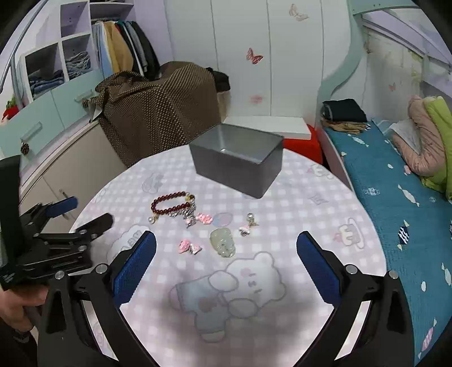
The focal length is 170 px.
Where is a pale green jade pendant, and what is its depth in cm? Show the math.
Pixel: (222, 241)
Opposite edges: (212, 246), (233, 240)
Size in the image = √((233 - 212)² + (246 - 240)²) = 22 px
Physical size ≈ 2.8 cm
Depth = focal length × physical size / size in the image = 170 × 2.8 / 22 = 21.6 cm
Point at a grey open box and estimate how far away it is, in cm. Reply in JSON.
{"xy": [240, 158], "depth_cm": 24.0}
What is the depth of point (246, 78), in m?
1.137
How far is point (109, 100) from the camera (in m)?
0.665
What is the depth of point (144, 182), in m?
0.340
